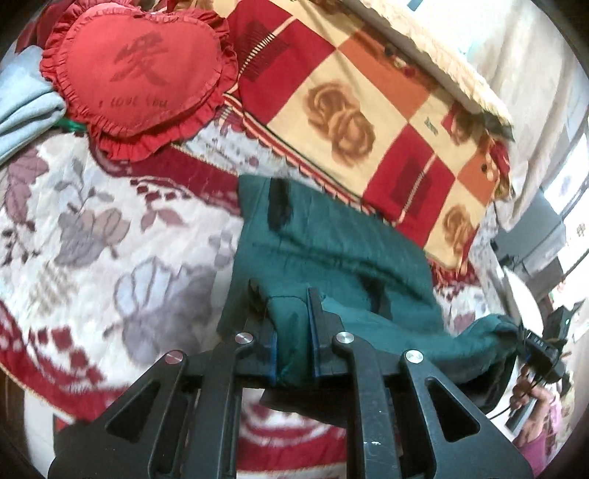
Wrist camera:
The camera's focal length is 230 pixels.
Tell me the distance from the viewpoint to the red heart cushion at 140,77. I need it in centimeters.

Roughly 25.6 centimeters.

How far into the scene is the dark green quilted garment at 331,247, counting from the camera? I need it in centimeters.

It's 33.1 centimeters away.

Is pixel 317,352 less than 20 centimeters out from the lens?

Yes

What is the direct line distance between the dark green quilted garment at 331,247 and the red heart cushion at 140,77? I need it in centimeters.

I get 45.1 centimeters.

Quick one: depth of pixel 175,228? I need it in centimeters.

Pixel 175,228 sits about 30.5 centimeters away.

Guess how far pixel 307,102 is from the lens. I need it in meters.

0.445 meters from the camera.

